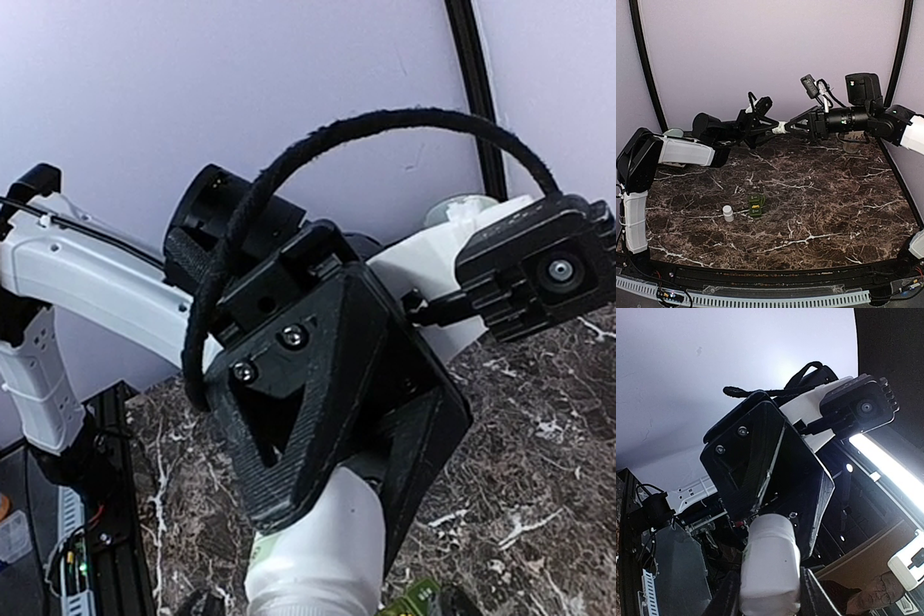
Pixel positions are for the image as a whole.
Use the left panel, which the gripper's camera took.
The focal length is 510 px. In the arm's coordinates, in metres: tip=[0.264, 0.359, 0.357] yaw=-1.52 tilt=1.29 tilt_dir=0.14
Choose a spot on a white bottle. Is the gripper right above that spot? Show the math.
White bottle: pixel (311, 592)
Going straight down, the gripper lands at: (325, 612)
Gap right in the picture ≈ -0.001 m
Gap up in the picture ≈ 0.002 m
Picture right, in the arm's axes = (cos(yaw), sin(yaw)) = (cos(-1.52), sin(-1.52)) = (0.051, -0.999)
Picture up, in the arm's axes = (-sin(yaw), cos(yaw)) = (0.999, 0.051)
Move = gap right * picture right + gap up * picture up = -0.001 * (0.051, -0.999) + 0.002 * (0.999, 0.051) = (0.002, 0.001) m
New position = tip + move = (0.264, 0.359) + (0.002, 0.001) = (0.266, 0.360) m
Distance to move = sqrt(0.002^2 + 0.001^2) = 0.002 m
Lined up (within 0.02 m)? 0.002 < 0.02, so yes
